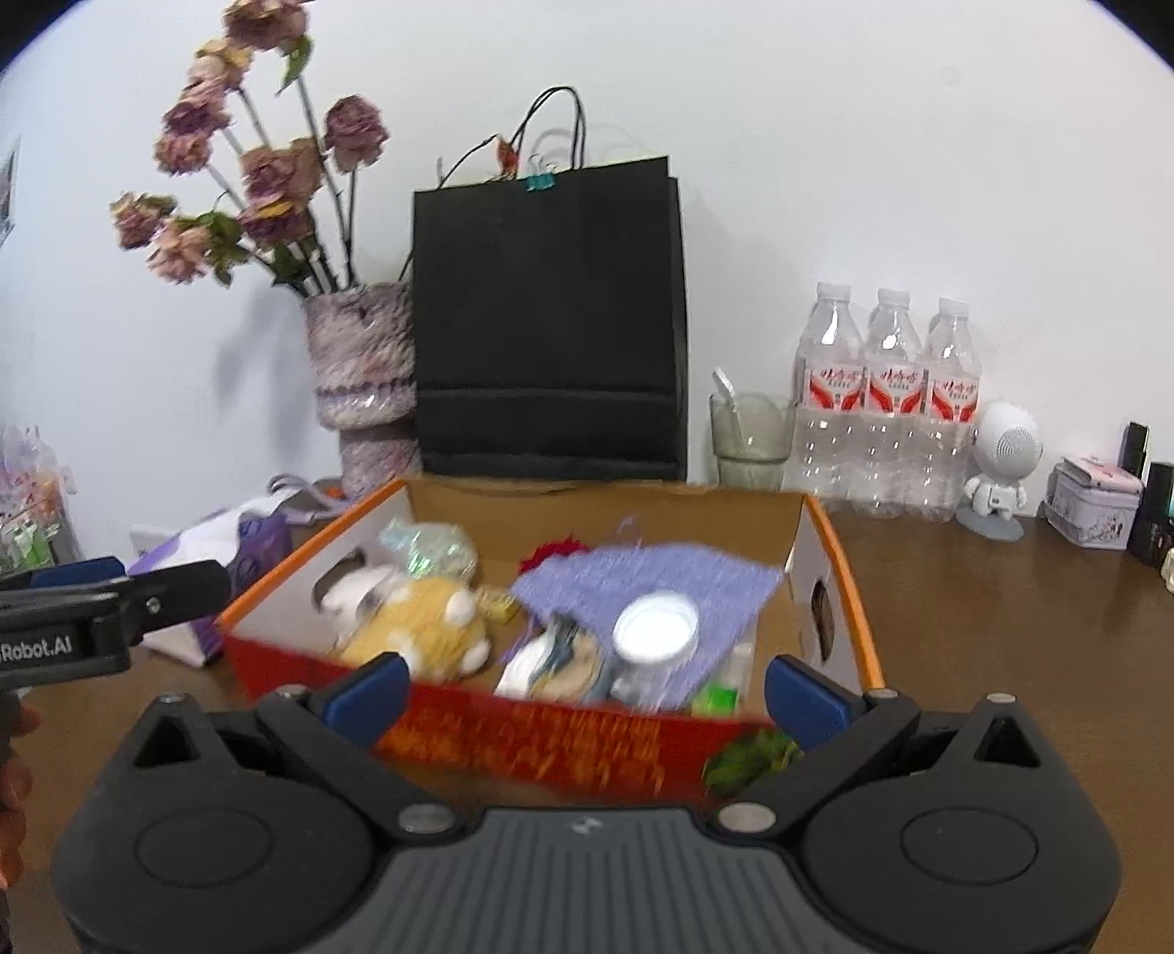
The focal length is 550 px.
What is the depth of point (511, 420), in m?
0.49
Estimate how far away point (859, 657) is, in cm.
21.5
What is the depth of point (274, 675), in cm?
24.5
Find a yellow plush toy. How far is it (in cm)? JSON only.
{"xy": [430, 621], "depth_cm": 28.5}
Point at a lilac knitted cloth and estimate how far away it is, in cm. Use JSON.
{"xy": [593, 588], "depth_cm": 32.1}
